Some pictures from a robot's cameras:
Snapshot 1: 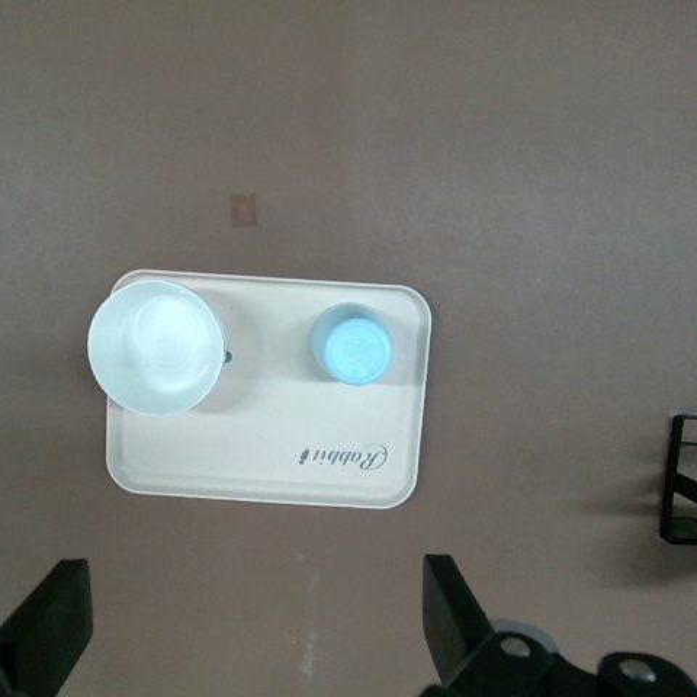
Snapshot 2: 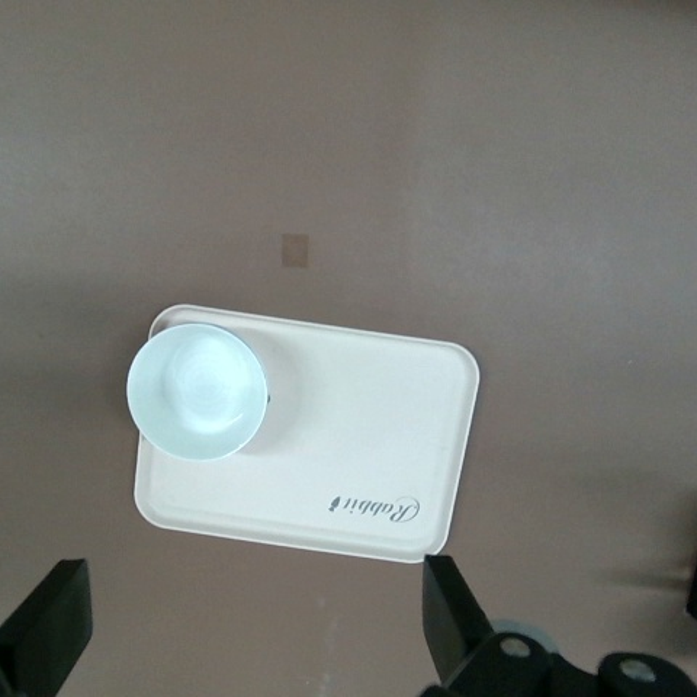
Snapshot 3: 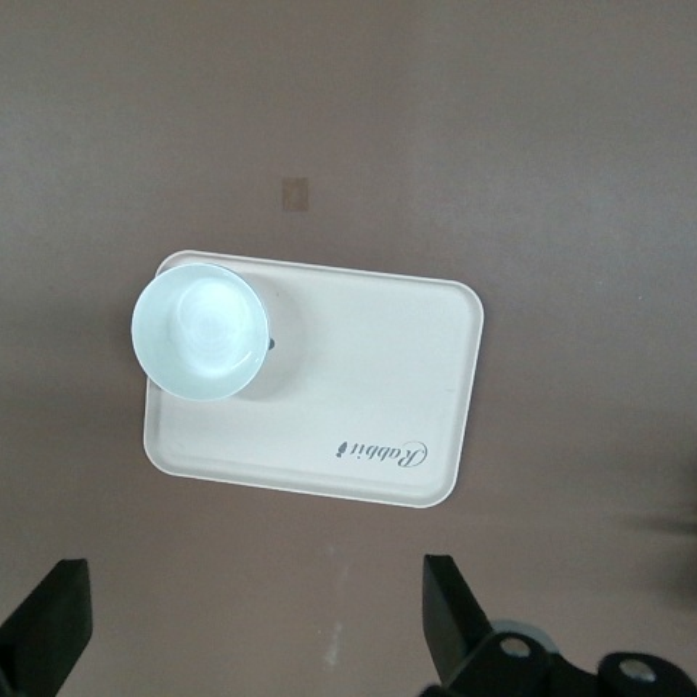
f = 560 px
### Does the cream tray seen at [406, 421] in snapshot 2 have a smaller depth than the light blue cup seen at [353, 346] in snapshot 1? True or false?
false

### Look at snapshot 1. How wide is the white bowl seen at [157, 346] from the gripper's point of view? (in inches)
approx. 4.7 in

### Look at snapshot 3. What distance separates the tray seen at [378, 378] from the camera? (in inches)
approx. 21.1 in

